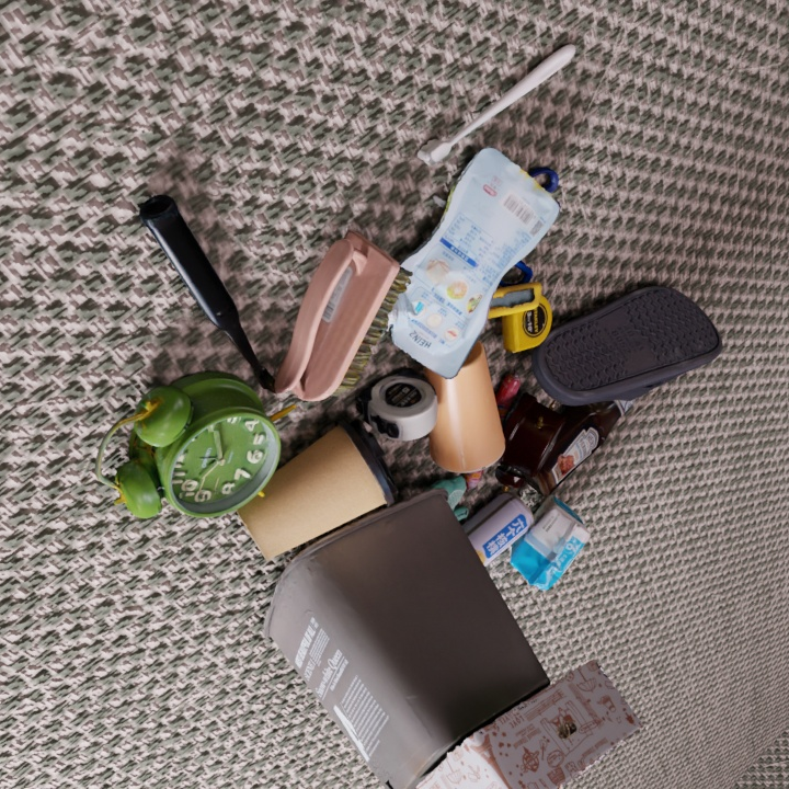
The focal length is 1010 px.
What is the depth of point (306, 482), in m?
0.867
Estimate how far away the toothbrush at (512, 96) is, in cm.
85.6
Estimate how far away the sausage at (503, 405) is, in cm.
109.0
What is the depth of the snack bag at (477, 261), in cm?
89.3
